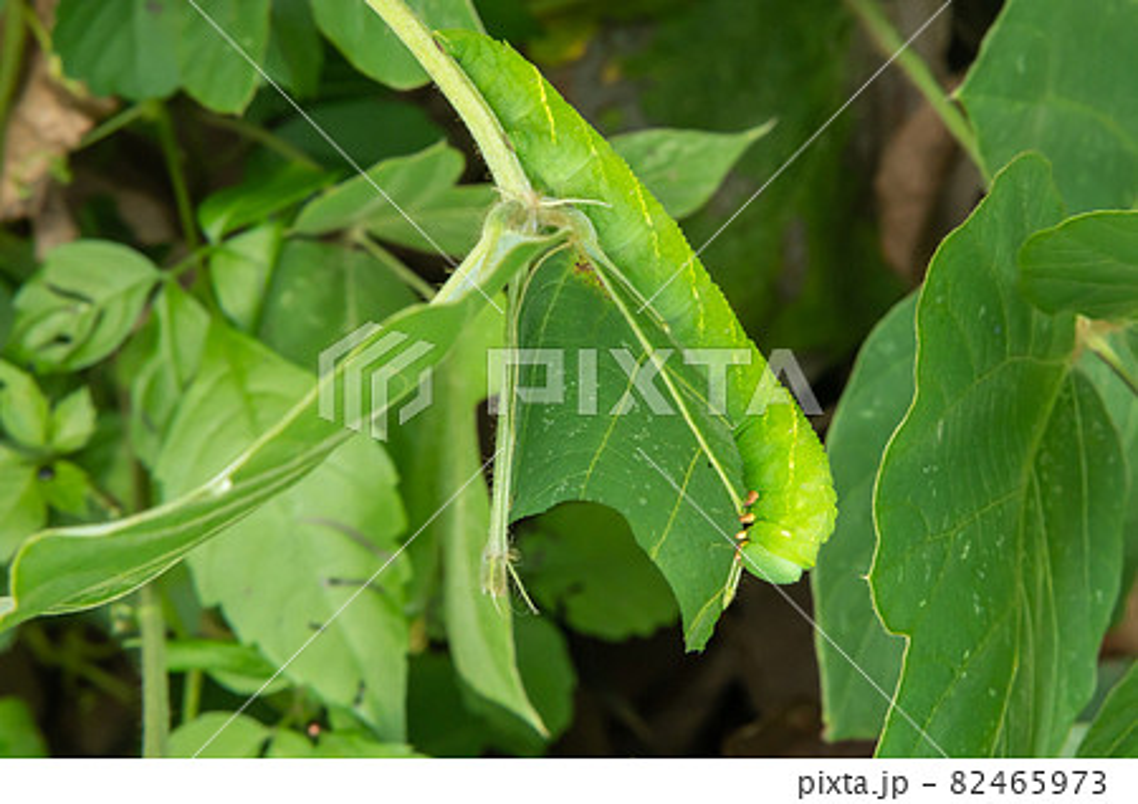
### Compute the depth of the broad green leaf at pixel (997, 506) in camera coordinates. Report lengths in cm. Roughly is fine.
25 cm

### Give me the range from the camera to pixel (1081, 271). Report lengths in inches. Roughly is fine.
10 in

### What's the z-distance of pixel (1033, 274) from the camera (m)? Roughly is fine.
0.25 m

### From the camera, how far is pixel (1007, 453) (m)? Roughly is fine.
0.25 m

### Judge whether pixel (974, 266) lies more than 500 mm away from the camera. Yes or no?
no

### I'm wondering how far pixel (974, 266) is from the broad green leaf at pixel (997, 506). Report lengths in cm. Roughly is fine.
3 cm

